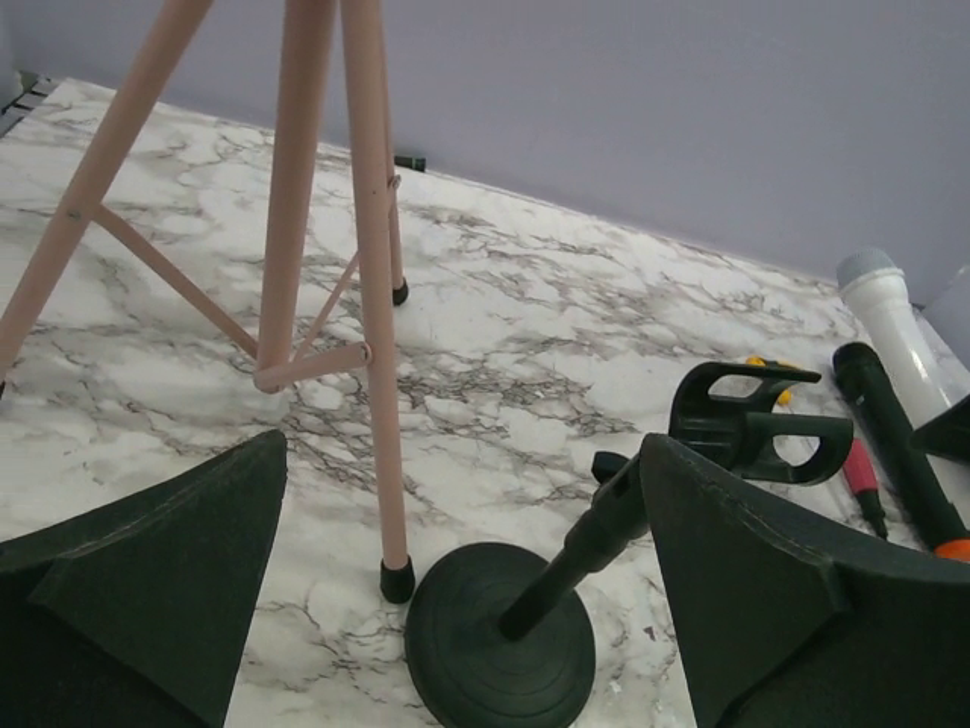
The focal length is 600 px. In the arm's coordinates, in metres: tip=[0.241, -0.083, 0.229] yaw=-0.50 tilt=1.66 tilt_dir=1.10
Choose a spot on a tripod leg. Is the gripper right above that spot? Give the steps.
Tripod leg: at (176, 23)
Where the gripper would land: (341, 703)
Gap right in the image ~ -0.123 m
Gap up in the image ~ 0.154 m
Image right, in the arm's axes = (cos(yaw), sin(yaw)) = (cos(-0.50), sin(-0.50)) = (0.878, -0.479)
Image up, in the arm's axes = (-sin(yaw), cos(yaw)) = (0.479, 0.878)
Move = gap right * image right + gap up * image up = -0.123 * (0.878, -0.479) + 0.154 * (0.479, 0.878) = (-0.034, 0.194) m
Target = tip + move = (0.241, -0.083) + (-0.034, 0.194) = (0.207, 0.111) m
Length of the move = sqrt((-0.034)**2 + 0.194**2) = 0.197 m
Lined up (within 0.02 m)? 0.197 >= 0.02, so no
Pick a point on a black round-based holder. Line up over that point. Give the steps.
Black round-based holder: at (500, 648)
Where the gripper would land: (341, 703)
Gap right in the image ~ 0.078 m
Gap up in the image ~ 0.030 m
Image right, in the arm's axes = (cos(yaw), sin(yaw)) = (cos(-0.50), sin(-0.50)) = (0.878, -0.479)
Image up, in the arm's axes = (-sin(yaw), cos(yaw)) = (0.479, 0.878)
Move = gap right * image right + gap up * image up = 0.078 * (0.878, -0.479) + 0.030 * (0.479, 0.878) = (0.083, -0.011) m
Target = tip + move = (0.241, -0.083) + (0.083, -0.011) = (0.324, -0.094) m
Length of the move = sqrt(0.083**2 + (-0.011)**2) = 0.084 m
Lined up to begin with (within 0.02 m)? 0.084 >= 0.02, so no
